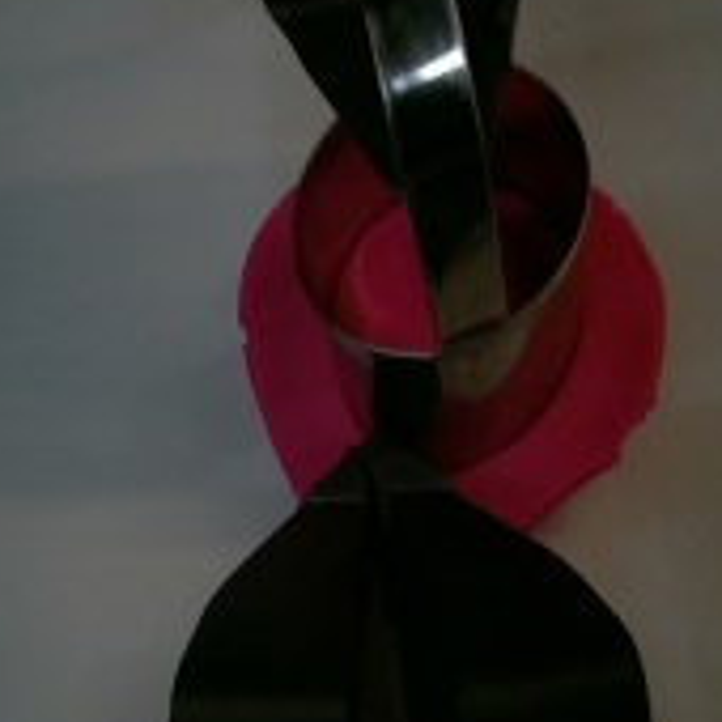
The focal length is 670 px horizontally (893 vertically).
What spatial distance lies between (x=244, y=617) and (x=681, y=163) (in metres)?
0.14

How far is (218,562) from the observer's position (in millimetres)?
150

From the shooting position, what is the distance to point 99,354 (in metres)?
0.17

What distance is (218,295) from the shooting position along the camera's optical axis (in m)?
0.18

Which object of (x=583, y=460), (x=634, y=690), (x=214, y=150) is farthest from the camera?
(x=214, y=150)

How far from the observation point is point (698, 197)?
0.17 meters

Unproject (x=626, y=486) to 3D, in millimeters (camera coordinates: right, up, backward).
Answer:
(57, -20, -142)

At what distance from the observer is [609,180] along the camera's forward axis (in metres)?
0.17

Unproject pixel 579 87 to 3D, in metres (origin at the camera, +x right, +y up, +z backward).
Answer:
(0.060, 0.056, -0.183)

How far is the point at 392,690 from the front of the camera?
0.418 ft

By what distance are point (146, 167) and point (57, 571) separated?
0.09m

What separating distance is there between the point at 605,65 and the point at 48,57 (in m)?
0.17

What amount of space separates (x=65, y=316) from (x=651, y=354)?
14.7cm

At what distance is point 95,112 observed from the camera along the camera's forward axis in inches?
8.09

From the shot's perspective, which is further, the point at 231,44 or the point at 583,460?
the point at 231,44

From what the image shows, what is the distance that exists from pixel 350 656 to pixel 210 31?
0.18 meters

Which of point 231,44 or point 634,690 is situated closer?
point 634,690

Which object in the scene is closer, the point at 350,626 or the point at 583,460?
the point at 350,626

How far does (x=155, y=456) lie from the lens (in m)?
0.16

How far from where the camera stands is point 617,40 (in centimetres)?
18.8

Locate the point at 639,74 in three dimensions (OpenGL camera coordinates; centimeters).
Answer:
(7.5, 5.8, -18.2)

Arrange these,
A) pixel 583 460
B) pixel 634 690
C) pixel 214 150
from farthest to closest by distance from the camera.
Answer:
pixel 214 150, pixel 583 460, pixel 634 690

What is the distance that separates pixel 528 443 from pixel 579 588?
0.159 feet
